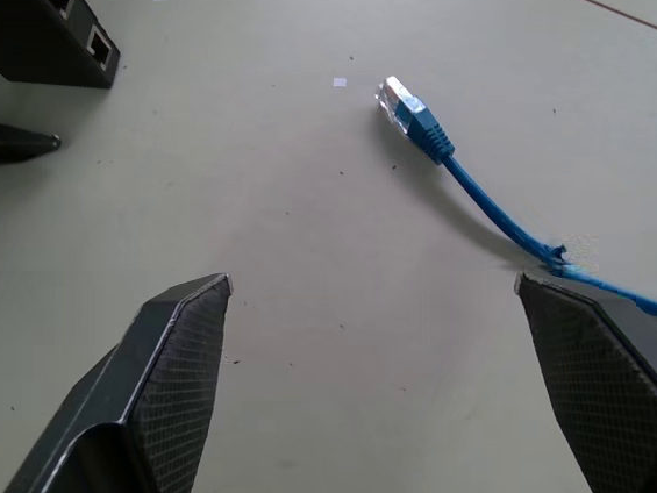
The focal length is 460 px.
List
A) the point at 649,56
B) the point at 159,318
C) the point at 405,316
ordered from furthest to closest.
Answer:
the point at 649,56, the point at 405,316, the point at 159,318

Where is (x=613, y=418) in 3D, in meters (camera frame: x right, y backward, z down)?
(0.042, -0.067, 0.026)

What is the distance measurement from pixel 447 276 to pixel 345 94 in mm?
90

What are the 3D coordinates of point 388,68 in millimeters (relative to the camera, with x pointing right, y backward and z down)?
(27, -204, -79)

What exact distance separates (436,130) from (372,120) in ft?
0.092

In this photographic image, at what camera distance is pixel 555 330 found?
0.086m

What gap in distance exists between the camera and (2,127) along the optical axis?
6.95 inches

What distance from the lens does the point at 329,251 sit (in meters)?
0.172

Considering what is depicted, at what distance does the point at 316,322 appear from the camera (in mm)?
159

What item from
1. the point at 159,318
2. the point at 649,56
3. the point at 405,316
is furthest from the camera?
the point at 649,56

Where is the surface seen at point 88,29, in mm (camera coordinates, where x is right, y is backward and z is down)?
(-94, -180, -85)

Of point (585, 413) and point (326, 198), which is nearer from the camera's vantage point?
point (585, 413)

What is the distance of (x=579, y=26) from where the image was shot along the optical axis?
8.59 inches

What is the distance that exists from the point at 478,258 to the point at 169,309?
126 mm

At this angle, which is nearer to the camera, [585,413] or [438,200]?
[585,413]

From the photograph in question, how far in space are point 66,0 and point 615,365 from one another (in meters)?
0.201

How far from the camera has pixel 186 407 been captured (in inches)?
2.85

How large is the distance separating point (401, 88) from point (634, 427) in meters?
0.157

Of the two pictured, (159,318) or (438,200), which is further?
(438,200)

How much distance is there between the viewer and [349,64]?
20.4 centimetres

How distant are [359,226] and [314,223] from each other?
0.017 meters

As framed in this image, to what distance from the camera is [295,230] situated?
17.5 cm

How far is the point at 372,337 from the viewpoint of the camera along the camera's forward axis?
0.157 m
